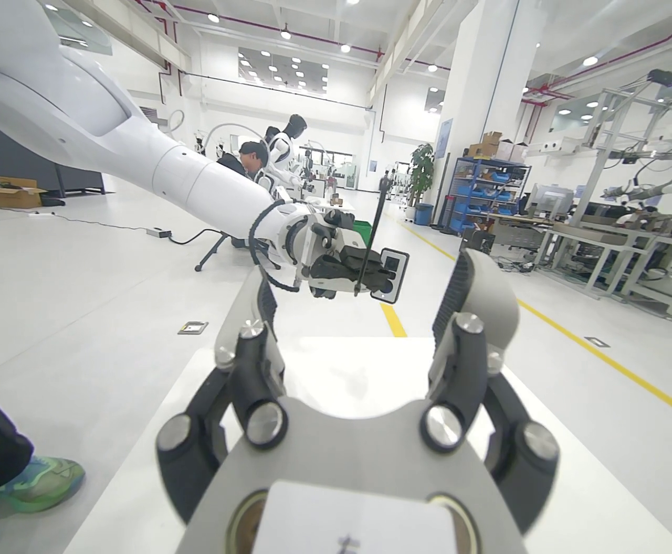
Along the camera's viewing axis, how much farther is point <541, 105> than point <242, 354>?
roughly 5.82 m

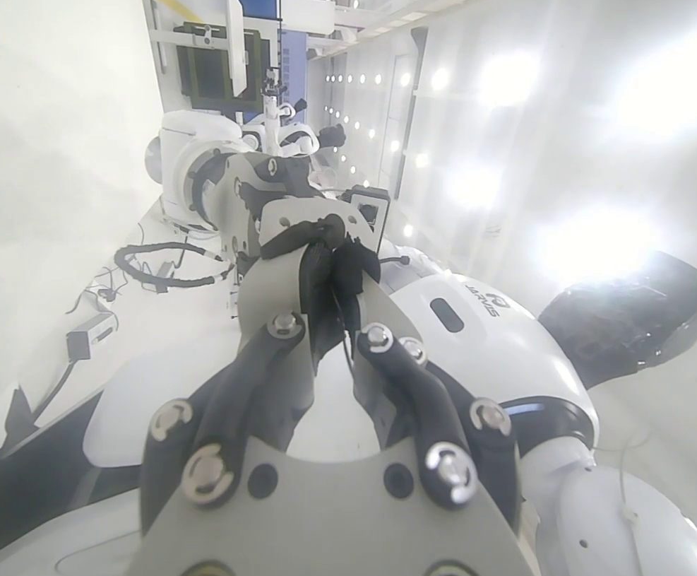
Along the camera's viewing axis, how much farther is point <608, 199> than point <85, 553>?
roughly 3.36 m

